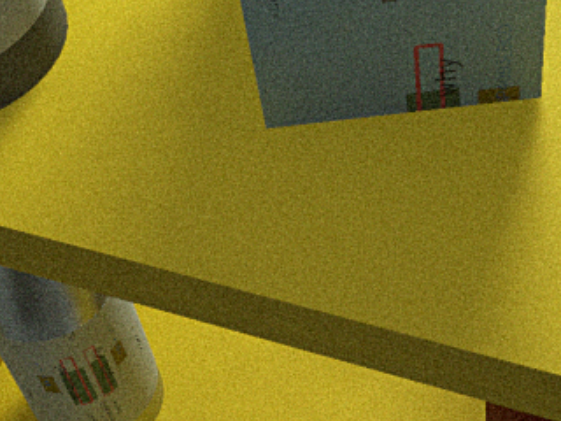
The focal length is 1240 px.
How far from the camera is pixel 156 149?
285 millimetres

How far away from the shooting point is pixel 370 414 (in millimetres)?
559

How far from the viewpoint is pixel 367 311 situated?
0.817ft

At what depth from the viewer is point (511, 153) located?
270 millimetres
